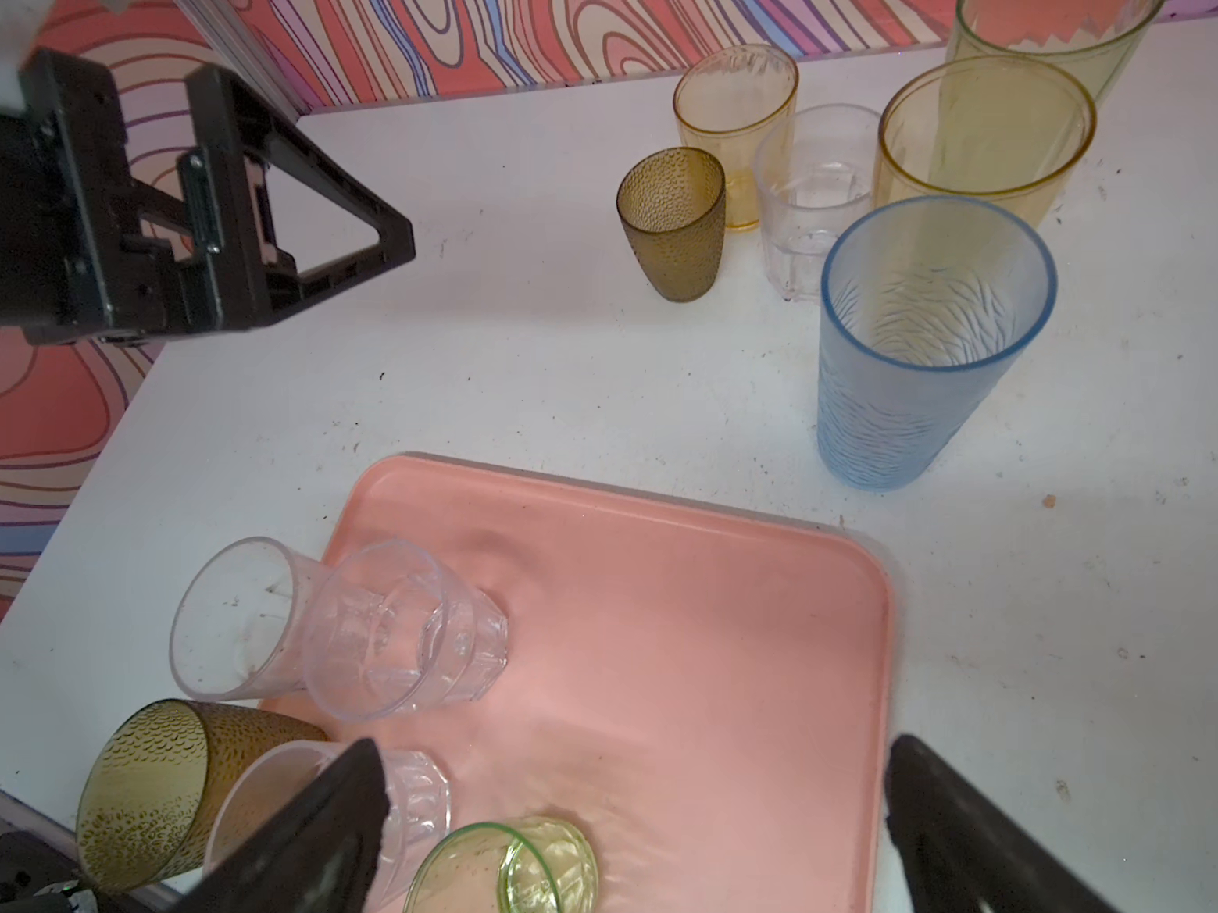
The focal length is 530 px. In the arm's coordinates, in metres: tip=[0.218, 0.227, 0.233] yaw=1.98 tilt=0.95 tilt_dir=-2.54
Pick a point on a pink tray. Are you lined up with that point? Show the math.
Pink tray: pixel (680, 717)
Going straight down, the gripper lands at: (726, 748)
Offset right in the image: about -0.024 m
Offset up in the image: about 0.014 m
Image right, in the arm's axes = (cos(yaw), sin(yaw)) = (cos(1.98), sin(1.98)) = (-0.398, 0.917)
Image up, in the arm's axes = (-sin(yaw), cos(yaw)) = (-0.917, -0.398)
Move = offset right * image right + offset up * image up = -0.024 * (-0.398, 0.917) + 0.014 * (-0.917, -0.398) = (-0.003, -0.028) m
Target = tip + move = (0.218, 0.227) + (-0.003, -0.028) = (0.215, 0.199) m
Distance to move = sqrt((-0.003)^2 + (-0.028)^2) = 0.028 m
Lined up (within 0.02 m)? 0.028 >= 0.02, so no
